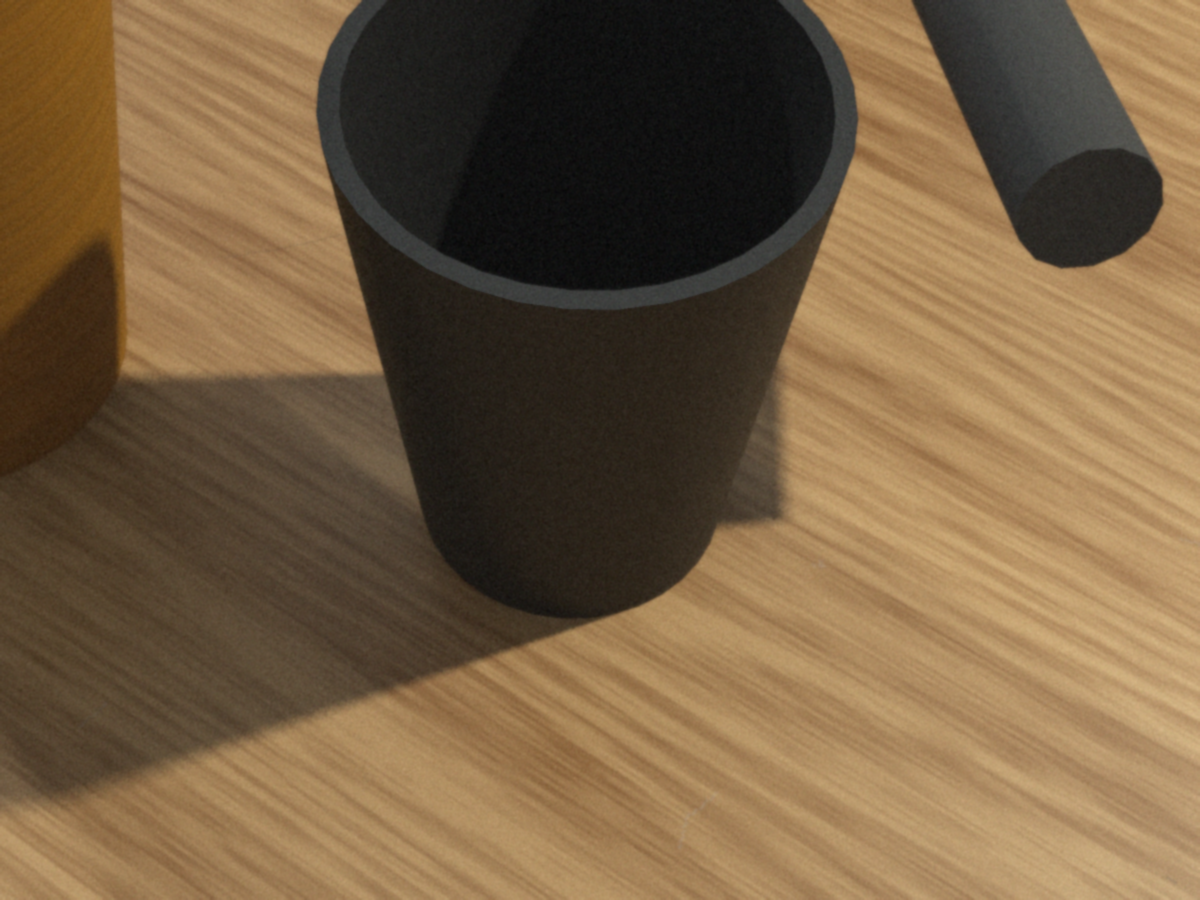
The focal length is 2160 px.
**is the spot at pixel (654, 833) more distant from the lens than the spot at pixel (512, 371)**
Yes.

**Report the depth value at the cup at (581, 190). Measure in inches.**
I'd say 13.3 inches.

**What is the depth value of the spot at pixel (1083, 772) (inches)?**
That's 13.1 inches.

